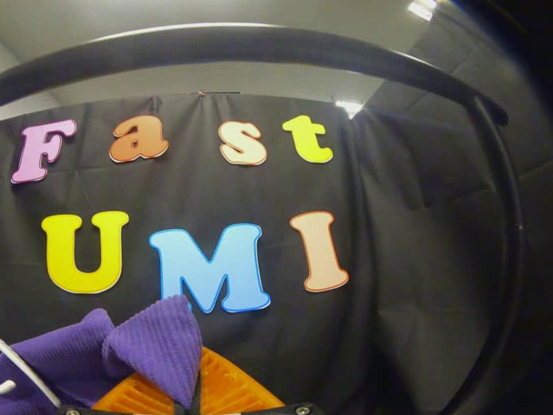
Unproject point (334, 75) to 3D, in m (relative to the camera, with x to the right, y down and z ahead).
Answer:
(0.787, -1.608, 2.455)

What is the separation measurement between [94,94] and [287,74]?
6.802 feet

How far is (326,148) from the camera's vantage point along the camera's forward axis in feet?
3.528

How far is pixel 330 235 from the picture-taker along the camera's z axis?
0.898 m

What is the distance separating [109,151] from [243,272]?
700mm

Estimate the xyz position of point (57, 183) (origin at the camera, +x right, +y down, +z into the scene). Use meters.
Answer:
(-0.769, -0.120, 0.666)

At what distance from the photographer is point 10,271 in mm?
466

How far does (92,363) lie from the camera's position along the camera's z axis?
3.41 inches

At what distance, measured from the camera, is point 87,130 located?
793 millimetres

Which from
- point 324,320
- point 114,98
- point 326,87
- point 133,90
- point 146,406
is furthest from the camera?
point 326,87

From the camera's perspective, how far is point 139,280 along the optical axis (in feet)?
2.114

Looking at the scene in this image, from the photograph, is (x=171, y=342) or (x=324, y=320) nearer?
(x=171, y=342)

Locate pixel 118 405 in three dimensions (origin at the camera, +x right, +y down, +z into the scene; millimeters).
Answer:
(-51, 87, 55)

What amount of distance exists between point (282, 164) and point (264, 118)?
27.1 centimetres

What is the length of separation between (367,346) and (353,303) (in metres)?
0.201

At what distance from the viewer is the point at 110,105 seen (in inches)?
34.43

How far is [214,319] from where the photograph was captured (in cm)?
65.9

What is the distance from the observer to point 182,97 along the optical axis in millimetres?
986

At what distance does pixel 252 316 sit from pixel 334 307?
28.9cm

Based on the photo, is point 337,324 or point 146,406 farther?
point 337,324

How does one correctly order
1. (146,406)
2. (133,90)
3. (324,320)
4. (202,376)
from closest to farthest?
(146,406) < (202,376) < (324,320) < (133,90)

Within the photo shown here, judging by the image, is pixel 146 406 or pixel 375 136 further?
pixel 375 136

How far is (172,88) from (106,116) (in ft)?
5.821
